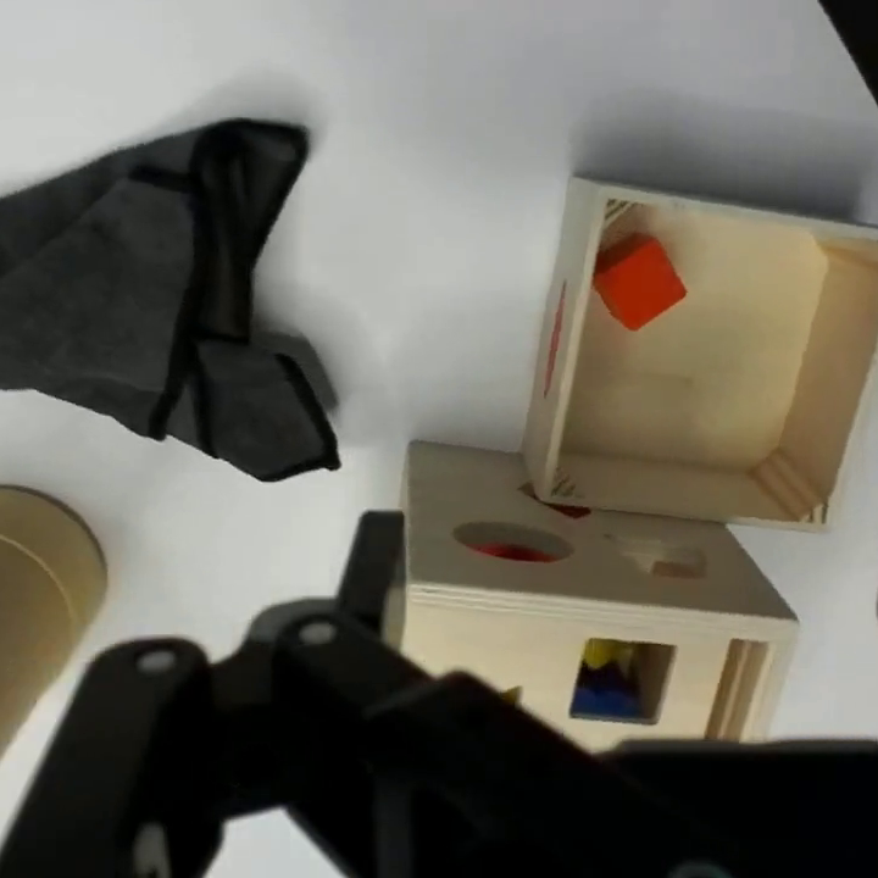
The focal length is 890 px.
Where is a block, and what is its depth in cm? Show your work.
Position in the image: (642, 284)
Edges: (614, 244), (658, 315)
Apparent span = sqrt((658 - 614)**2 + (315 - 244)**2) = 84 px
Actual span ~ 3.7 cm
Distance from the camera = focal length * actual span / apparent span = 890 * 3.7 / 84 = 39.2 cm
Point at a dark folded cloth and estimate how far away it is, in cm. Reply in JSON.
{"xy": [89, 282], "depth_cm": 35.4}
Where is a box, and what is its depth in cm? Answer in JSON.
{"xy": [831, 354], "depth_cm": 40.9}
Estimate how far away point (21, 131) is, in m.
0.375
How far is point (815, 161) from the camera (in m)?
0.401
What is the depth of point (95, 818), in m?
0.083
